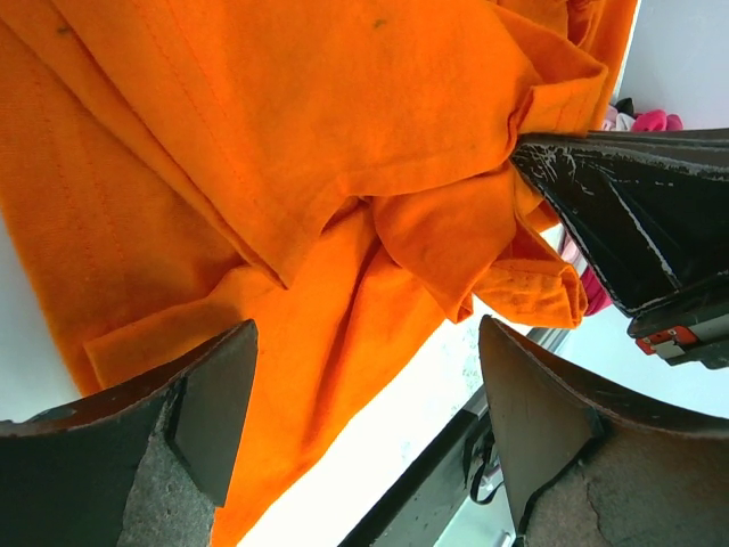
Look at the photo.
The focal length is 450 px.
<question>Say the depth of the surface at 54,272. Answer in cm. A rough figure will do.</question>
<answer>Looks like 11cm.</answer>
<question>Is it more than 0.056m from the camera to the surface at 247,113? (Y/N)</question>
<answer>Y</answer>
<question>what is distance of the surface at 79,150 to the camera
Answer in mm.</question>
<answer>107mm or so.</answer>
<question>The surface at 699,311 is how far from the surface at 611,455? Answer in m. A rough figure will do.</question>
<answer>About 0.11m.</answer>
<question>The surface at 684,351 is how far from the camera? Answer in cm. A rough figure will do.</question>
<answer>Roughly 16cm from the viewpoint.</answer>
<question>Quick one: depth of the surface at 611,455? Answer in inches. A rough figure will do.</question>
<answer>Roughly 3in from the viewpoint.</answer>
